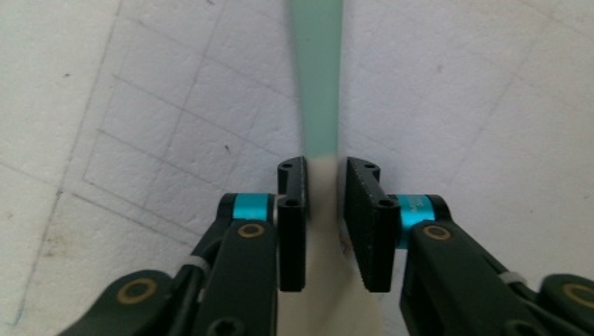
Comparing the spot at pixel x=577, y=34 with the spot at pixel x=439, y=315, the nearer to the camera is the spot at pixel x=439, y=315.
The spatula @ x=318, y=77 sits 3.9 inches from the camera.
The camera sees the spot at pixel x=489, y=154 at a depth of 4.2 inches.
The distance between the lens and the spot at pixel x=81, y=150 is 4.3 inches.
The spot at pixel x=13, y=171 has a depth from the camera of 4.4 inches.
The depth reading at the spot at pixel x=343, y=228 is 3.9 inches.
